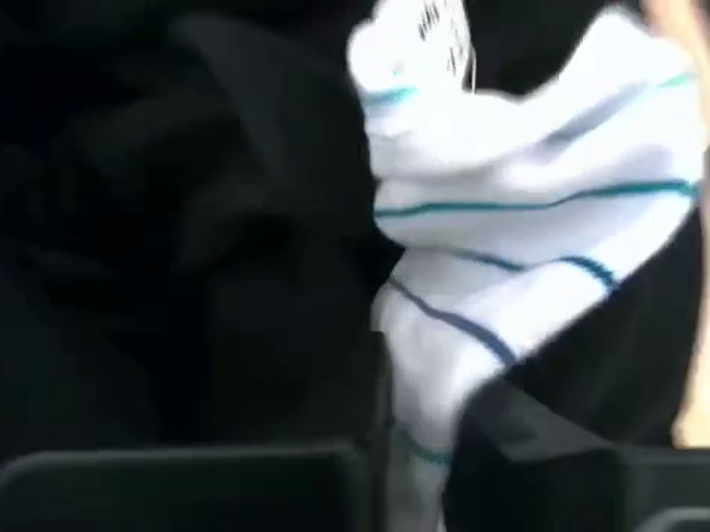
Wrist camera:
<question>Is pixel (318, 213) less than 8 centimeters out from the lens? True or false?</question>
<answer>false</answer>
